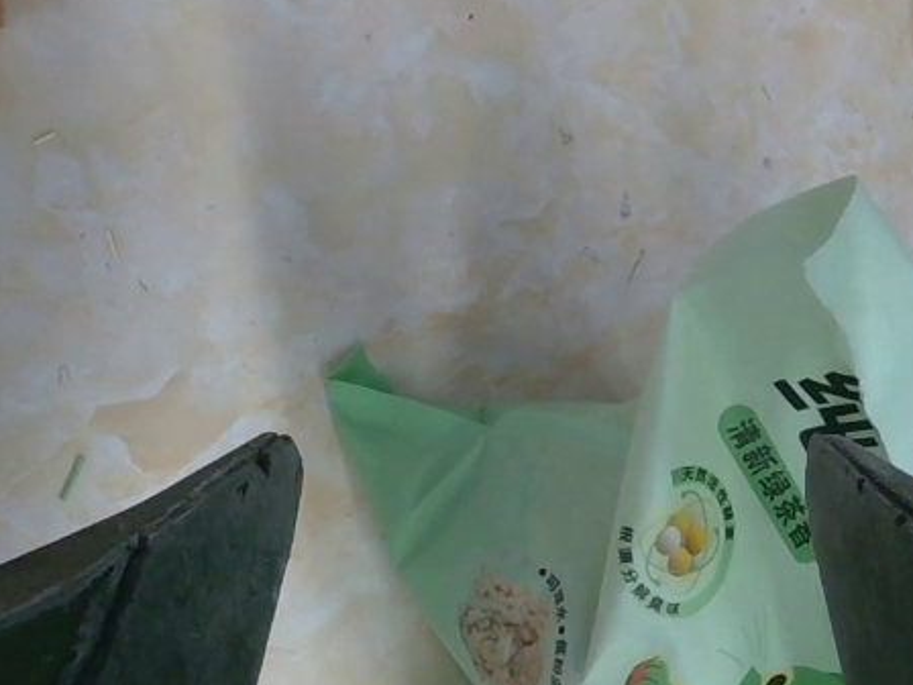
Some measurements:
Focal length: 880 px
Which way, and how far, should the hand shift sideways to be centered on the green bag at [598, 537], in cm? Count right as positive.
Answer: 1.3
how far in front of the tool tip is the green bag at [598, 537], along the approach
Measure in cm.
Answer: 3.2
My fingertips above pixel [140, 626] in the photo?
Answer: yes
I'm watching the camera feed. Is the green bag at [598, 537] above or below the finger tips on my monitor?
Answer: below
